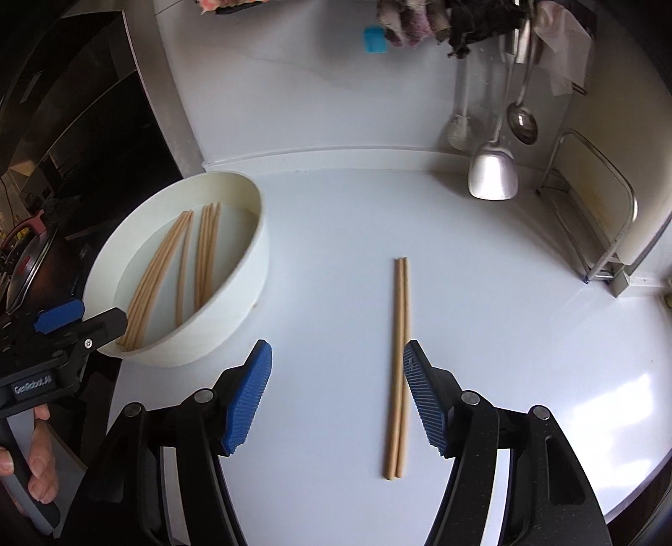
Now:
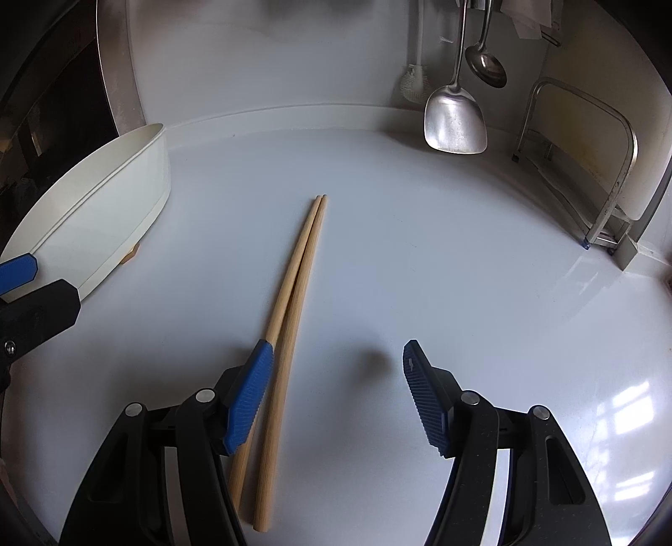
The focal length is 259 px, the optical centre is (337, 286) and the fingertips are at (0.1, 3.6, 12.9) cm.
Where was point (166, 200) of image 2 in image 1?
[269, 252]
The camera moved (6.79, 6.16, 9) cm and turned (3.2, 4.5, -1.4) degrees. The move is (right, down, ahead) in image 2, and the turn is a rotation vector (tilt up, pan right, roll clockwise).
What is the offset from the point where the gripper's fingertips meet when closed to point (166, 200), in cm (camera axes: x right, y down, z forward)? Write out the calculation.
In image 1: (269, 252)
Lens distortion: too large to triangulate
Depth ~ 21.6 cm
Right of the camera ~ -17.9 cm
Down from the camera ~ -9.0 cm
Offset = (right, down, depth) - fingertips = (-17.9, -9.0, 21.6) - (0.1, 3.6, 12.9) = (-18.0, -12.6, 8.7) cm
Between the fingers? no
